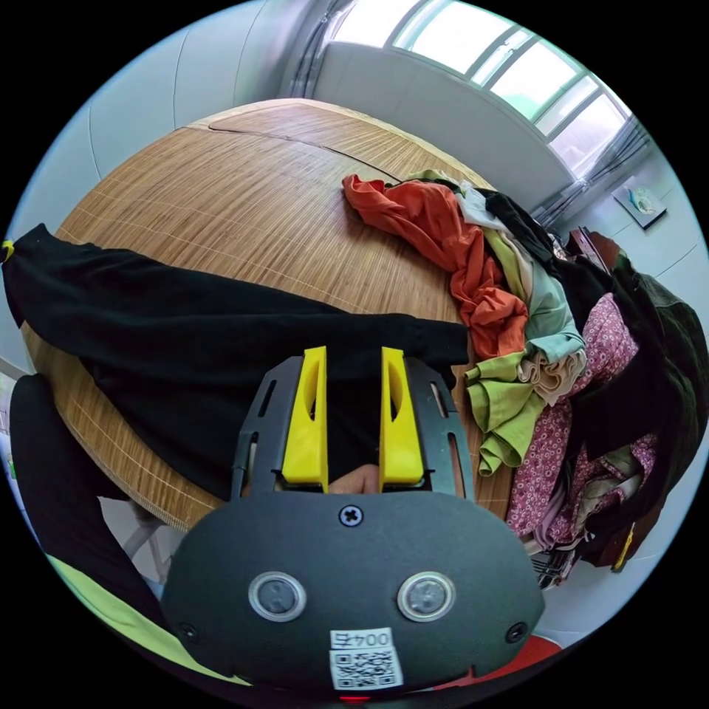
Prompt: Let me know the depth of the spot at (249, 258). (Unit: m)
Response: Approx. 0.308 m.

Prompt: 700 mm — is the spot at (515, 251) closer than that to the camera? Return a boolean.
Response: True

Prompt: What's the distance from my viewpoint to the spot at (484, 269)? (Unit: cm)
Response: Approx. 42.3 cm.

